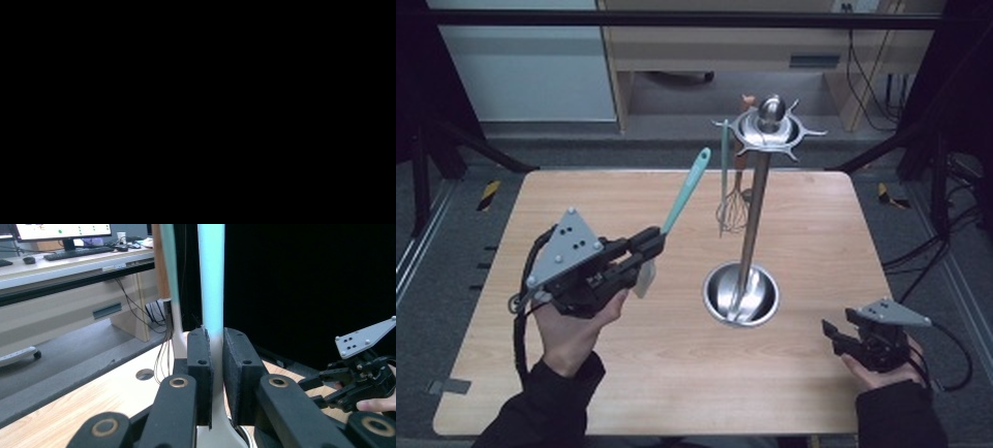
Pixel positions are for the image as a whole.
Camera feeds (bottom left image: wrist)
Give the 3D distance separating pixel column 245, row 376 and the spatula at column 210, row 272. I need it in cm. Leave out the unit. 4.3
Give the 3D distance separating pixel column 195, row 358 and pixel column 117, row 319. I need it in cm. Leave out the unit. 209.7
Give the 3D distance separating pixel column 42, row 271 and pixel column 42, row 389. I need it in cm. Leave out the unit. 74.7
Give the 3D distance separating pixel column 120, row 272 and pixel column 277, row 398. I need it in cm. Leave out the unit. 127.7
